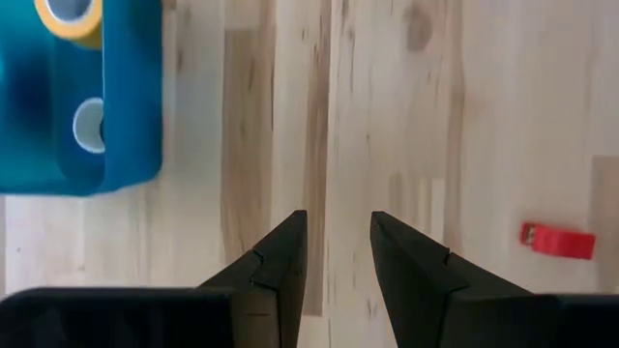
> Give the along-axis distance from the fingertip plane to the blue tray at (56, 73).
~20.1 cm
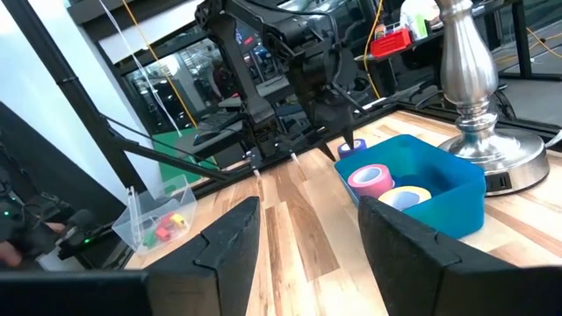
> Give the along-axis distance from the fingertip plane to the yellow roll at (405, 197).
~20.2 cm
